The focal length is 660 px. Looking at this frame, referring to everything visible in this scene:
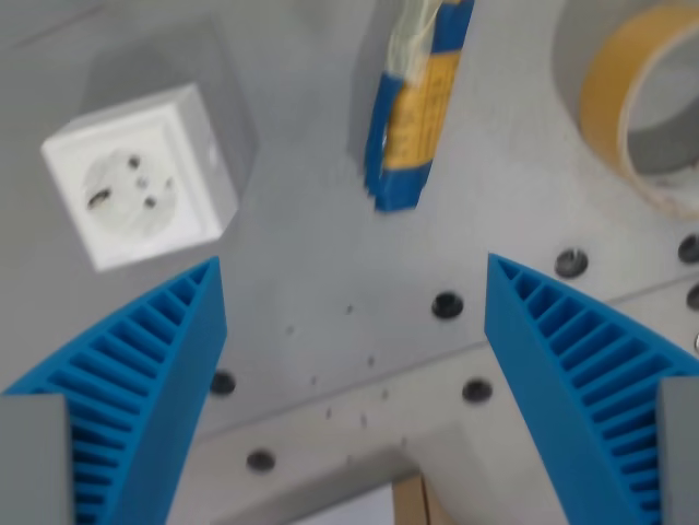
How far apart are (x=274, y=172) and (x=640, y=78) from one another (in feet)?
0.573

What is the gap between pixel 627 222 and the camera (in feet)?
1.166

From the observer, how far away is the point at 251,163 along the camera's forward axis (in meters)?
0.339

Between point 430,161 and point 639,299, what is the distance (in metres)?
0.151

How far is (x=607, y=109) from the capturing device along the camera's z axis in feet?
0.976

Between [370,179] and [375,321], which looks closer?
[370,179]

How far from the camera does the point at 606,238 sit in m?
0.359

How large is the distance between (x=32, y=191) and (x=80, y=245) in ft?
0.117

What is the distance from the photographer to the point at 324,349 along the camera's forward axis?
385 mm

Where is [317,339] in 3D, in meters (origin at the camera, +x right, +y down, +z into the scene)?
(-0.021, 0.041, 0.382)

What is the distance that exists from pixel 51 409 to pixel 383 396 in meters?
0.319

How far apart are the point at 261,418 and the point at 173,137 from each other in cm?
19.1

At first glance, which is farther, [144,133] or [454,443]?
[454,443]

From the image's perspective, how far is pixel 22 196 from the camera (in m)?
0.344

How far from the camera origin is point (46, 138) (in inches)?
13.05

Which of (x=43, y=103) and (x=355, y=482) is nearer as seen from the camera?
(x=43, y=103)

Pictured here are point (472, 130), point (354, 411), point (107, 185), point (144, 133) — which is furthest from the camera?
point (354, 411)

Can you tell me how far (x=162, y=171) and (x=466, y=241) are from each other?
0.162 meters

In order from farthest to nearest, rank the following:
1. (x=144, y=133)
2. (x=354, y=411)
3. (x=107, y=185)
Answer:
(x=354, y=411) → (x=107, y=185) → (x=144, y=133)

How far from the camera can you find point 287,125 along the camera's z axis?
1.085 feet

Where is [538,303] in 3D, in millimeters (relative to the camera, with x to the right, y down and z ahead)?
(37, 7, 130)

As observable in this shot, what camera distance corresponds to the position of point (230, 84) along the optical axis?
0.322 meters

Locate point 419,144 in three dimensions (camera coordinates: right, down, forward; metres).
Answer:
(0.031, -0.058, 0.306)
